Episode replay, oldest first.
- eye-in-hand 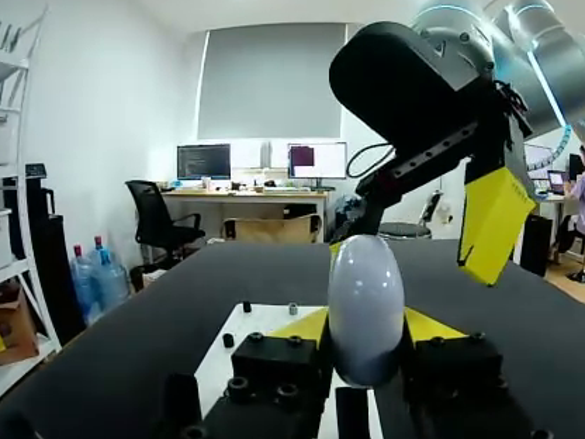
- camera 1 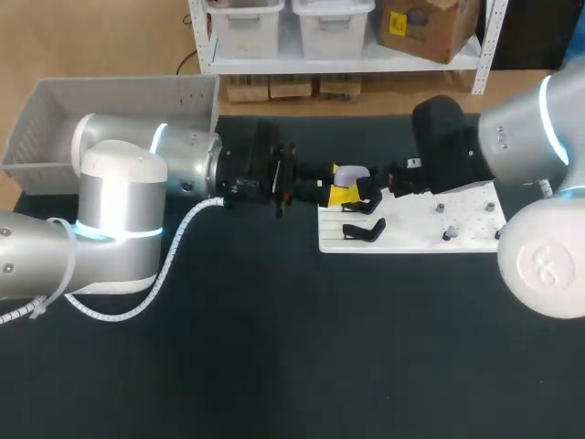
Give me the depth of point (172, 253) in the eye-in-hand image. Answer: roughly 87.9 inches
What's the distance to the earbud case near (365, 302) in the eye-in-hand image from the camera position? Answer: roughly 3.5 inches
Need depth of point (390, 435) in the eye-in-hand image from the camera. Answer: roughly 6.4 inches
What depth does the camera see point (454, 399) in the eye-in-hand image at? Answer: roughly 2.3 inches
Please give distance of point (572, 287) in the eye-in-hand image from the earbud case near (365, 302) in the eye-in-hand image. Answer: roughly 103.1 inches
